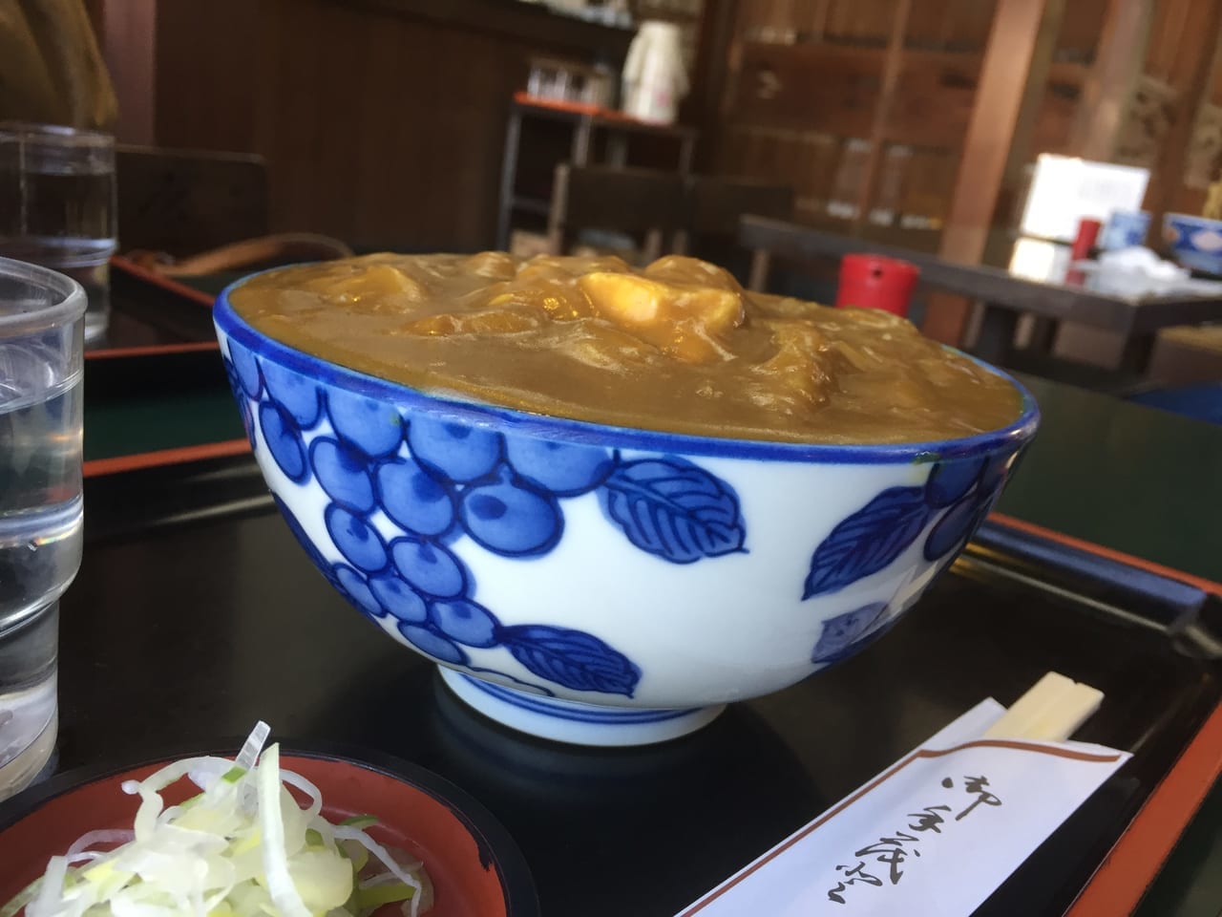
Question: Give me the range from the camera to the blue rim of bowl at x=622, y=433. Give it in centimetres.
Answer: 29.1 cm.

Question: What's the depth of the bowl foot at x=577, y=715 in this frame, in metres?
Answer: 0.353 m.

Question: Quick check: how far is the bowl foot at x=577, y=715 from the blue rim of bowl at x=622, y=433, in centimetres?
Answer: 8.8 cm.

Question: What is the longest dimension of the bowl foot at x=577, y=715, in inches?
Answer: 2.3 in.

